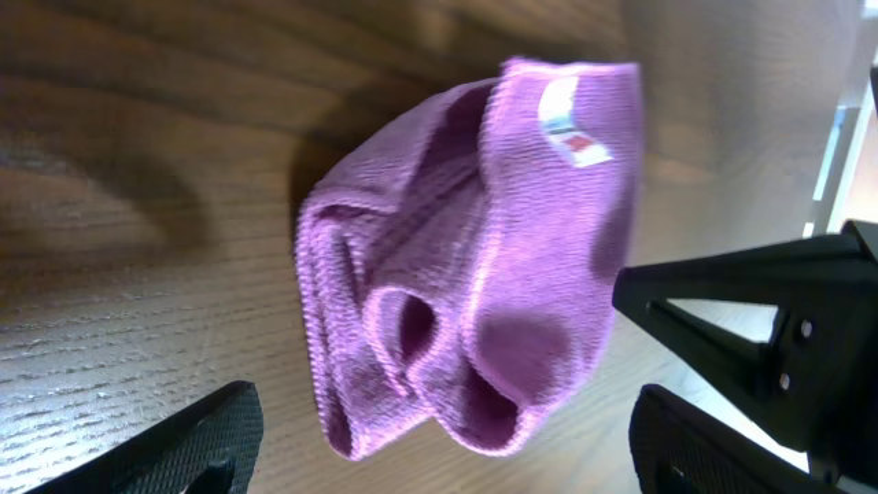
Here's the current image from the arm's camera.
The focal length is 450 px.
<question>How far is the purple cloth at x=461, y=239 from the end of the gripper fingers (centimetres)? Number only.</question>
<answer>4.9</answer>
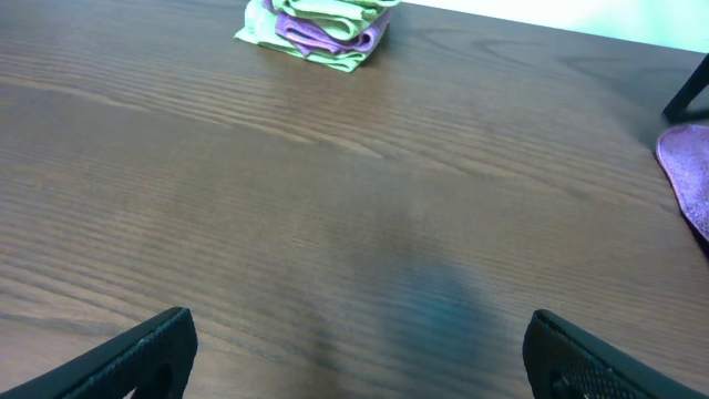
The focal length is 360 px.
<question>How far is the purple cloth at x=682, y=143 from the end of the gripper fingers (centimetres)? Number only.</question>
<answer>42.8</answer>
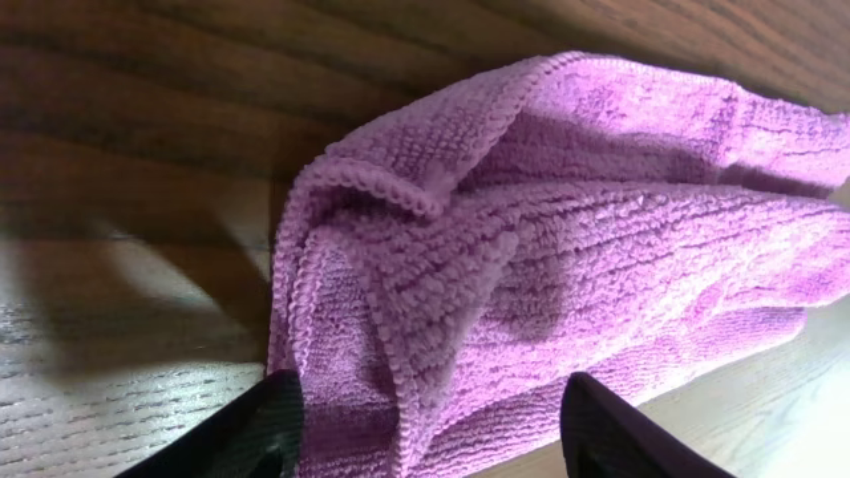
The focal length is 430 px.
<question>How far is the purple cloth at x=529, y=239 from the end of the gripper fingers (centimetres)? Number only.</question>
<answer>4.1</answer>
